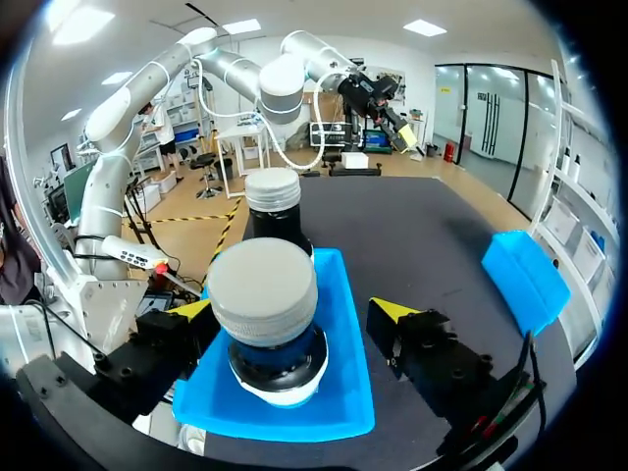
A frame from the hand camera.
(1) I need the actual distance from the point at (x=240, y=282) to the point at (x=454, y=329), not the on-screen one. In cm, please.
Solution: 31.7
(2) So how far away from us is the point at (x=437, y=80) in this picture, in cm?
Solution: 316.4
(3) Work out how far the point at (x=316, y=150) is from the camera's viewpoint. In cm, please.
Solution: 372.5
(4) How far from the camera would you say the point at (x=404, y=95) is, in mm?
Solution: 3498
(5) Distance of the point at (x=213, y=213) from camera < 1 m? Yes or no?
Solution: no
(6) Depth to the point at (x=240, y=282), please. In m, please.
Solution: 0.070
